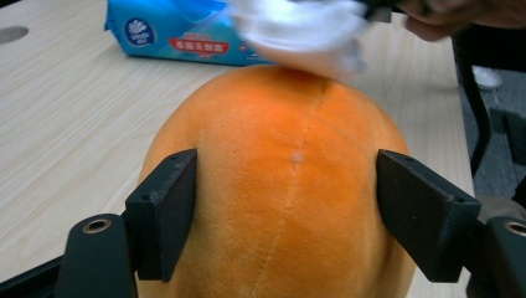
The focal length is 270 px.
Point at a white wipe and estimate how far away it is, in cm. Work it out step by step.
Pixel: (304, 32)
Edges: (245, 39), (357, 39)
Span in pixels = 357 - 245 = 112 px
Real span ≈ 3.9 cm
Distance from the camera = focal length * real span / span in pixels = 270 * 3.9 / 112 = 9.4 cm
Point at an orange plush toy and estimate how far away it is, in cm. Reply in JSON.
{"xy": [287, 133], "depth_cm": 8.3}
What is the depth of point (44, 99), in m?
0.247
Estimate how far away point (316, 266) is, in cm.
6.8
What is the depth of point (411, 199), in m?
0.071
